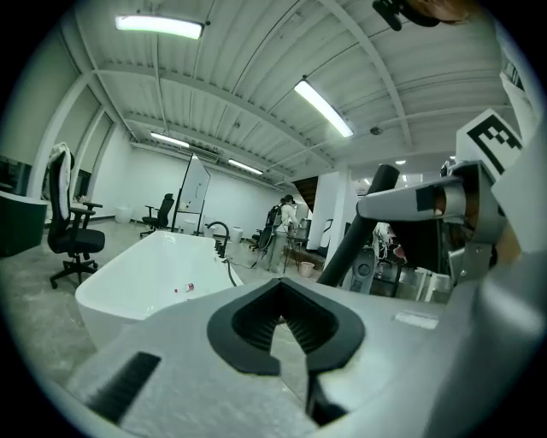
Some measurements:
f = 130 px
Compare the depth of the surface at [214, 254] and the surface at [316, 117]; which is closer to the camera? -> The surface at [214, 254].
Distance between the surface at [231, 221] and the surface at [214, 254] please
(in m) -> Straight line: 3.97 m.
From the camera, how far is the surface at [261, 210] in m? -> Roughly 5.52 m.
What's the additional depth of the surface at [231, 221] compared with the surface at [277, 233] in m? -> Something like 2.52 m.
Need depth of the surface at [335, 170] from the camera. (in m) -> Maybe 3.06 m.
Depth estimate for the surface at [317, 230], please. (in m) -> It's about 3.63 m away.
